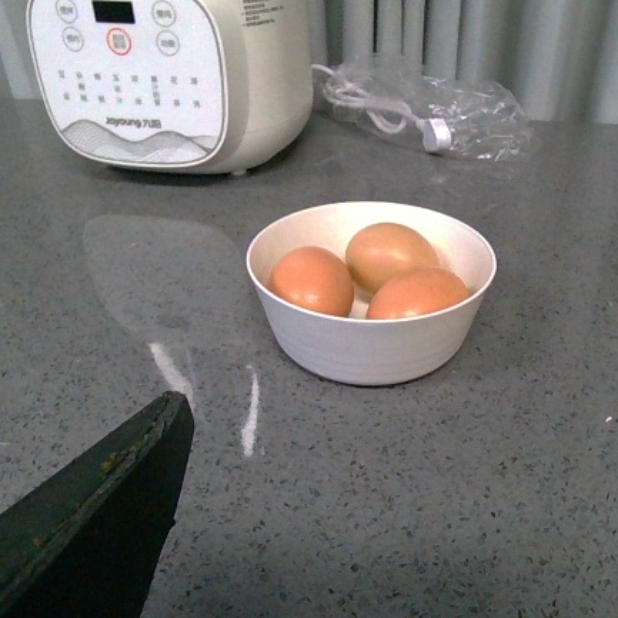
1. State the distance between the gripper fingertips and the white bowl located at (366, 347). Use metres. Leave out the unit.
0.14
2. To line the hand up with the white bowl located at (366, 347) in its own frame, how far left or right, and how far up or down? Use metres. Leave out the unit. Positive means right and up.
-0.01, -0.07
